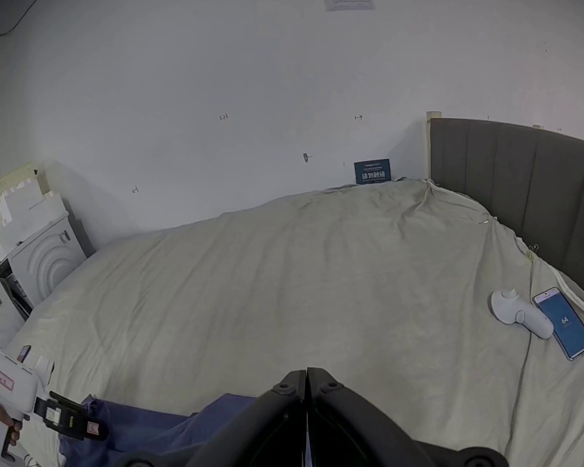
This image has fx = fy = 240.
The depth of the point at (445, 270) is 0.427 metres.
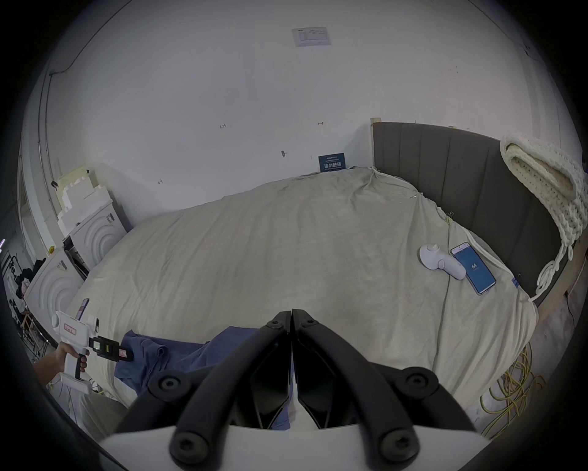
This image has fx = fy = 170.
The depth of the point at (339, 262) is 0.422 metres.
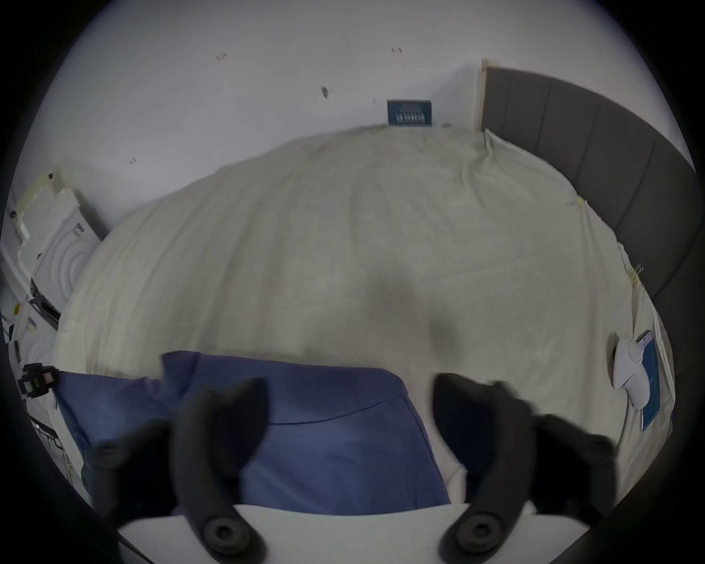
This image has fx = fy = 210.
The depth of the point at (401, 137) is 0.497 metres.
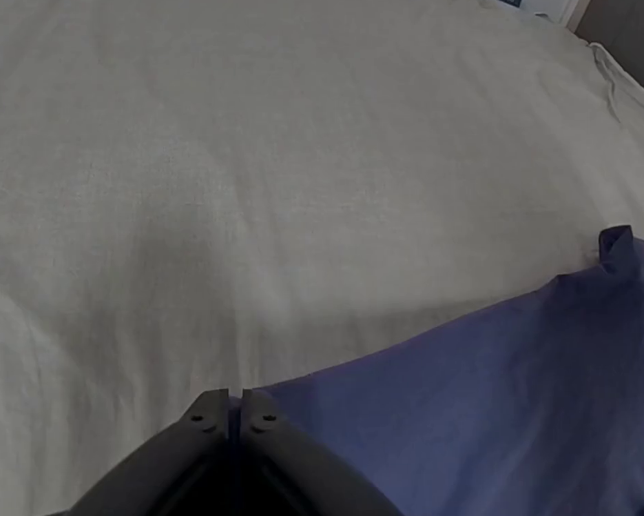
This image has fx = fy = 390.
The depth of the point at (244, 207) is 0.268 metres.
